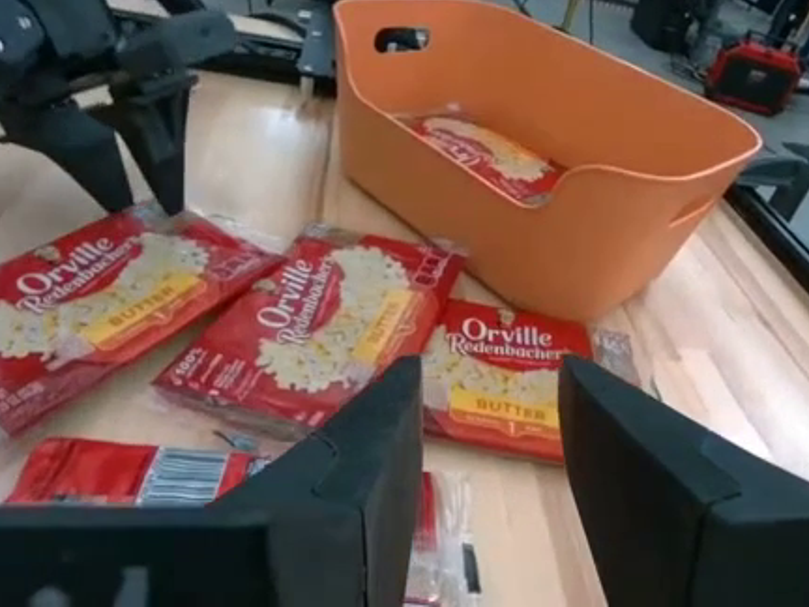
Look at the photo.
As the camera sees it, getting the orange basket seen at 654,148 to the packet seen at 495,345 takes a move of 0.133 metres left, 0.135 metres down and 0.125 metres back.
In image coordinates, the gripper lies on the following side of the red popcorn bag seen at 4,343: right.
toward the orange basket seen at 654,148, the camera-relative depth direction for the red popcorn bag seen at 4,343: farther
